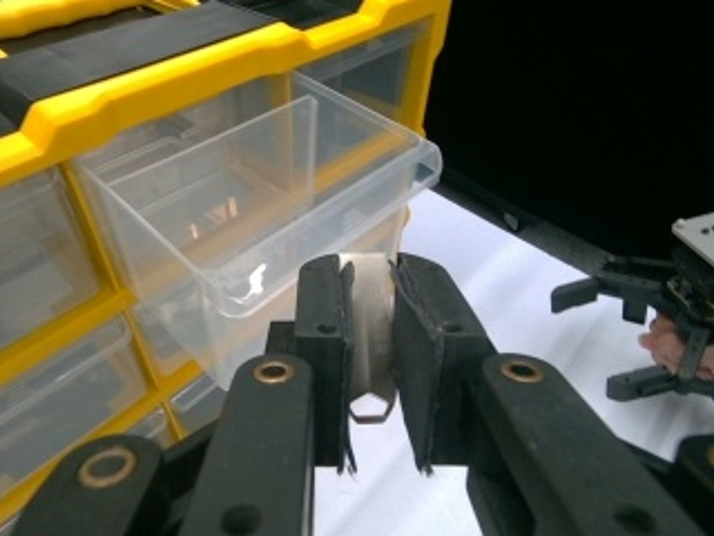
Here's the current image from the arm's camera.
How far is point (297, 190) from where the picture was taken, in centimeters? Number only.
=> 27.5
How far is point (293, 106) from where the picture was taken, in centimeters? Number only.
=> 23.4
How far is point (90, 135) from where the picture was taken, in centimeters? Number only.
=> 17.8
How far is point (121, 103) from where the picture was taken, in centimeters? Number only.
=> 18.5
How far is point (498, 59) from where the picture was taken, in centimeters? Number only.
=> 97.5
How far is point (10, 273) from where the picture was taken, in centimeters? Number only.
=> 19.0
